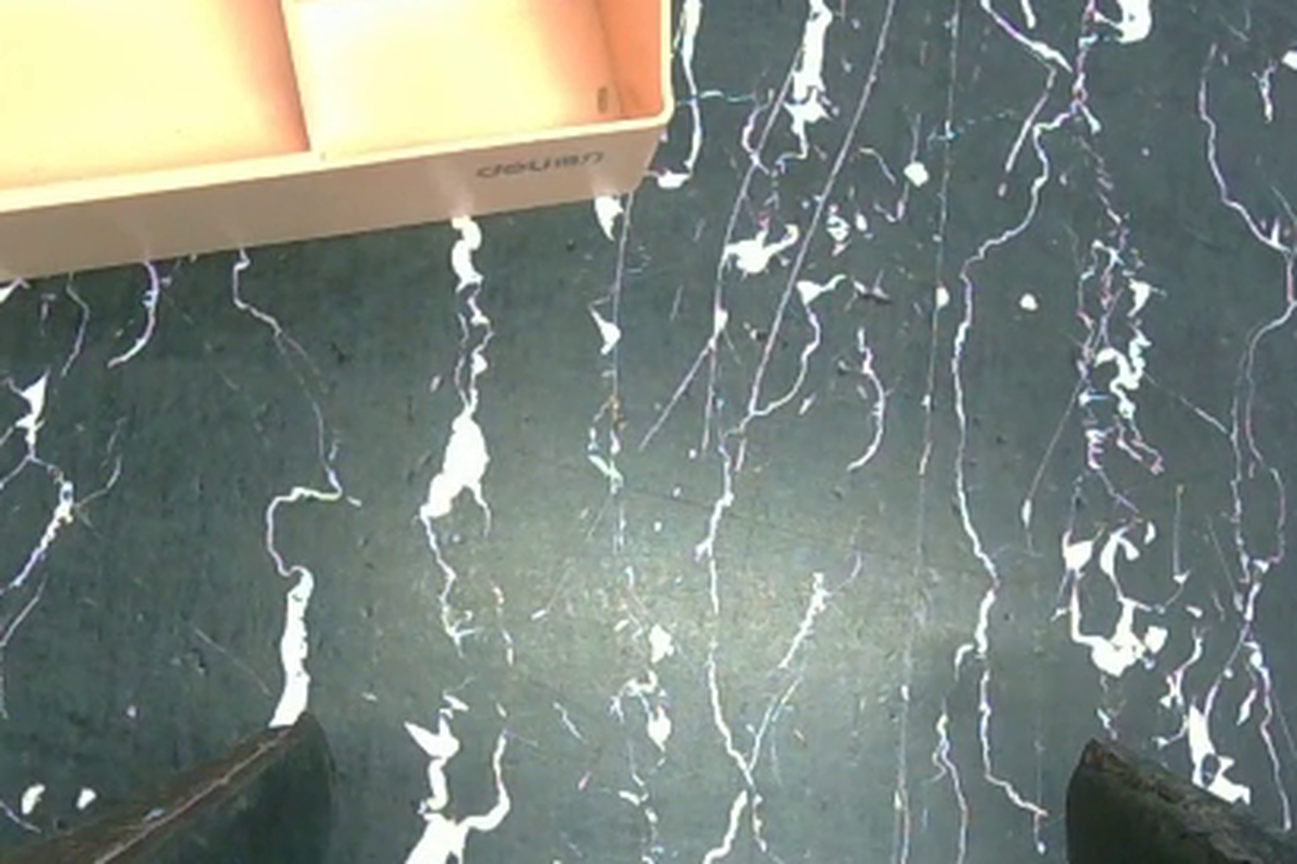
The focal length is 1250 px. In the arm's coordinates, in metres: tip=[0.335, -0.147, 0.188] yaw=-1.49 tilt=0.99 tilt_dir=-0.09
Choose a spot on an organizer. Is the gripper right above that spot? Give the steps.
Organizer: at (17, 55)
Going straight down, the gripper lands at: (535, 743)
Offset right in the image ≈ -0.123 m
Offset up in the image ≈ 0.155 m
Image right, in the arm's axes = (cos(yaw), sin(yaw)) = (cos(-1.49), sin(-1.49)) = (0.081, -0.997)
Image up, in the arm's axes = (-sin(yaw), cos(yaw)) = (0.997, 0.081)
Move = offset right * image right + offset up * image up = -0.123 * (0.081, -0.997) + 0.155 * (0.997, 0.081) = (0.145, 0.135) m
Goal = tip + move = (0.335, -0.147) + (0.145, 0.135) = (0.480, -0.012) m
Length of the move = sqrt(0.145^2 + 0.135^2) = 0.198 m
Lined up (within 0.02 m)? 0.198 >= 0.02, so no
